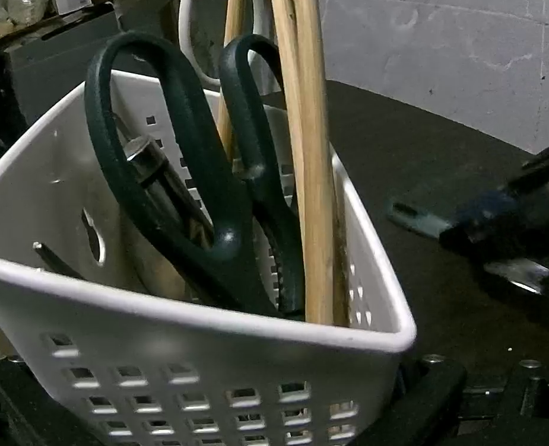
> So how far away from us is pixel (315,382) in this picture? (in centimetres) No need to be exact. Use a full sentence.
In this image, the depth of pixel (315,382) is roughly 8 cm.
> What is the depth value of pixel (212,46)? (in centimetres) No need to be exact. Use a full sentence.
Looking through the camera, pixel (212,46) is about 85 cm away.
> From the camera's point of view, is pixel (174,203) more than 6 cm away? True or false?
true
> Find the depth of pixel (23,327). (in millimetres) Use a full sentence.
The estimated depth of pixel (23,327) from the camera is 67 mm.
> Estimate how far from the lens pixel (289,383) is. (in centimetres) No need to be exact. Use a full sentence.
Looking through the camera, pixel (289,383) is about 8 cm away.
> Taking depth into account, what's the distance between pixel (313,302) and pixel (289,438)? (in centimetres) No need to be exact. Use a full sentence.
A straight line from pixel (313,302) to pixel (289,438) would be 4 cm long.
